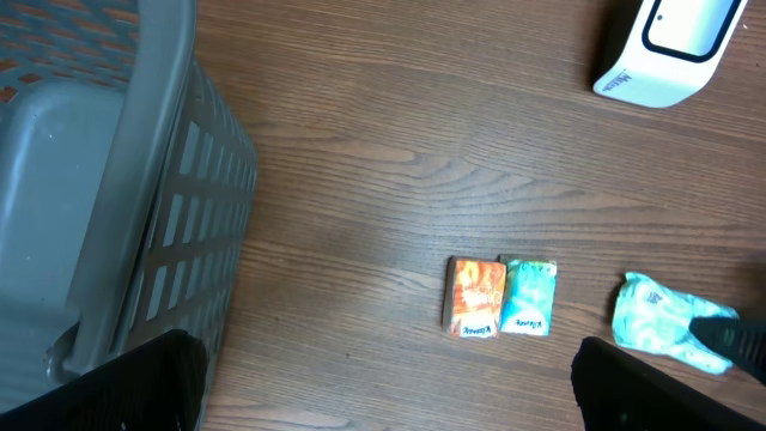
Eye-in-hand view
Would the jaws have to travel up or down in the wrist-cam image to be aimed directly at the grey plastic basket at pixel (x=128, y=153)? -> up
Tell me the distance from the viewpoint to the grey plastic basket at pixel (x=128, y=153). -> 0.115 m
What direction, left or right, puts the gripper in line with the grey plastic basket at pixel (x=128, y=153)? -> left
